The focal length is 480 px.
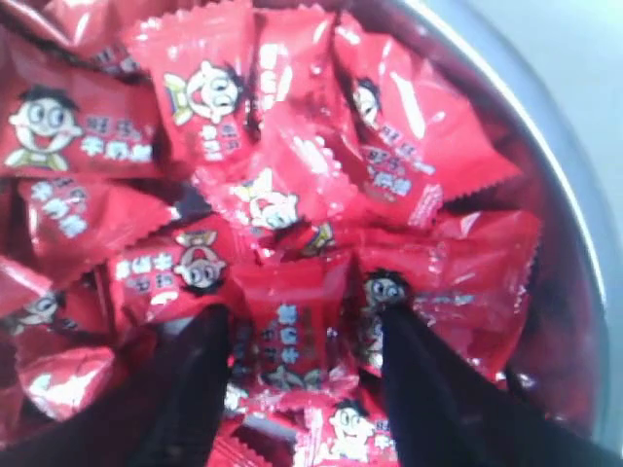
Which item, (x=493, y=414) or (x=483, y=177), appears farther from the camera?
(x=483, y=177)

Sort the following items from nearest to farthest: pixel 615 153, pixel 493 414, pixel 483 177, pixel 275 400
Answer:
pixel 493 414, pixel 483 177, pixel 275 400, pixel 615 153

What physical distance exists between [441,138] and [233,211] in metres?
0.049

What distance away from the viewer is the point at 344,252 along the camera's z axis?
0.115 meters

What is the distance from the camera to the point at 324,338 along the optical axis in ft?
0.379

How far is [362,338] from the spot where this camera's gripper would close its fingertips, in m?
0.014

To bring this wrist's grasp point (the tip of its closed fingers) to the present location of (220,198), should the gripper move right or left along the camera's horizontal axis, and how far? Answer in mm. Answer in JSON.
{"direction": "left", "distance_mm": 20}

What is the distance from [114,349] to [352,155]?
0.243 feet

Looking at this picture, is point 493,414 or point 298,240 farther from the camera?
point 298,240

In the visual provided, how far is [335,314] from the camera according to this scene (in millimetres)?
115

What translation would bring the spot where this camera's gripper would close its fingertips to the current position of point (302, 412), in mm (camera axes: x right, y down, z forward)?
(-2, 23, 13)

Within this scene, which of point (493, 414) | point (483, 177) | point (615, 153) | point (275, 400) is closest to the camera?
point (493, 414)

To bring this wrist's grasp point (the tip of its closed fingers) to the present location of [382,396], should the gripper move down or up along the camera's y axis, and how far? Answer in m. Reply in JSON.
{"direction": "down", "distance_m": 0.019}

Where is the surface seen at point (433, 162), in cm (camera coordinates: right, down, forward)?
(2.6, -1.1, 10.1)

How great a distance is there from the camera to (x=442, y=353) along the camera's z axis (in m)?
0.093

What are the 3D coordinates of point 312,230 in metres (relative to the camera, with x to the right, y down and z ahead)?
(0.001, 0.004, 0.111)

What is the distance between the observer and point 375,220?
0.117 metres

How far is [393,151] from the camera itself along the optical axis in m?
0.107

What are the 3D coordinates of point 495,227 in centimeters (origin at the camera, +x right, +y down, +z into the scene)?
(4.5, 0.3, 11.6)

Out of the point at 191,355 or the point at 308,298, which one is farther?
the point at 308,298

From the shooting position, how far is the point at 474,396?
78 mm

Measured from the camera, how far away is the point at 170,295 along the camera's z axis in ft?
0.386

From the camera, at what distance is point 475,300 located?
12.0cm

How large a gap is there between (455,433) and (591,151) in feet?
0.349

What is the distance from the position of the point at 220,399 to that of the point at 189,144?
2.26 inches

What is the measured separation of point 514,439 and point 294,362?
0.060m

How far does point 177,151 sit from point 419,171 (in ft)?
0.181
